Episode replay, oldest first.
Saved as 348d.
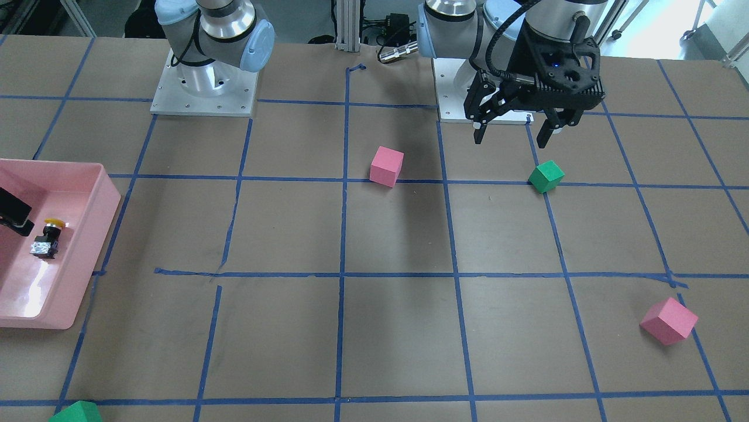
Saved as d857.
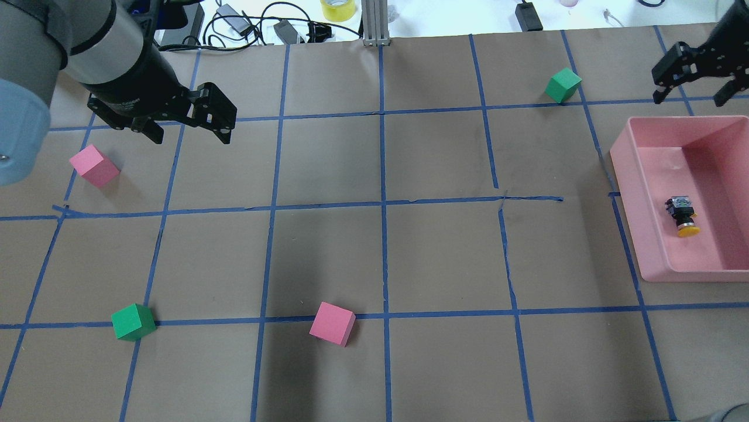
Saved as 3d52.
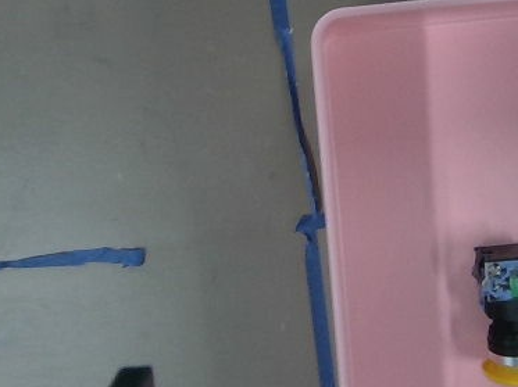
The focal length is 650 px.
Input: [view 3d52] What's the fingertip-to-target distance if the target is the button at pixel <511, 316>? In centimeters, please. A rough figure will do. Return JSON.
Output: {"result_cm": 24}
